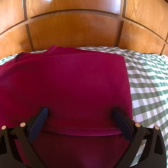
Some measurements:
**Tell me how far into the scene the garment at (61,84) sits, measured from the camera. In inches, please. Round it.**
4 in

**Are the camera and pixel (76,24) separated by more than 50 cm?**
No

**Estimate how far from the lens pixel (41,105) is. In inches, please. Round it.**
4 in

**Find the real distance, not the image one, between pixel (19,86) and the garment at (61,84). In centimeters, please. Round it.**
8 cm

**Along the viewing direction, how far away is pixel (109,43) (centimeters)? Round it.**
31 cm

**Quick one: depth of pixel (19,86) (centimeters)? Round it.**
11 cm

